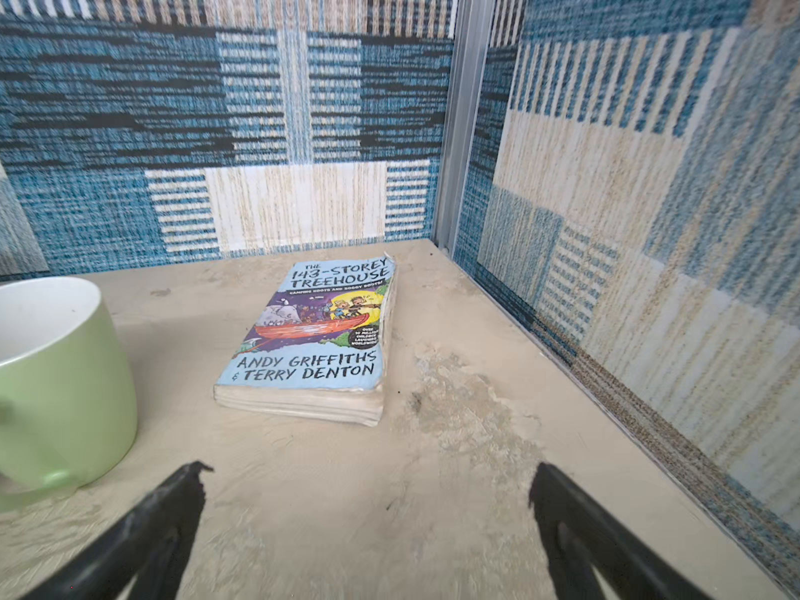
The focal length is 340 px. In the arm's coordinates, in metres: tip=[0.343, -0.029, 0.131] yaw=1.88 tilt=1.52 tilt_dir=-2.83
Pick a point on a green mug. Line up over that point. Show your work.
Green mug: pixel (24, 364)
Spot straight below the gripper: below the picture
Gap right in the picture: about -0.163 m
Gap up in the picture: about 0.069 m
Picture right, in the arm's axes = (cos(yaw), sin(yaw)) = (cos(1.88), sin(1.88)) = (-0.304, 0.953)
Picture up, in the arm's axes = (-sin(yaw), cos(yaw)) = (-0.953, -0.304)
Move = gap right * picture right + gap up * picture up = -0.163 * (-0.304, 0.953) + 0.069 * (-0.953, -0.304) = (-0.016, -0.176) m
Target = tip + move = (0.343, -0.029) + (-0.016, -0.176) = (0.327, -0.205) m
Length of the move = sqrt((-0.016)^2 + (-0.176)^2) = 0.177 m
Lined up already (within 0.02 m)? 0.177 >= 0.02, so no
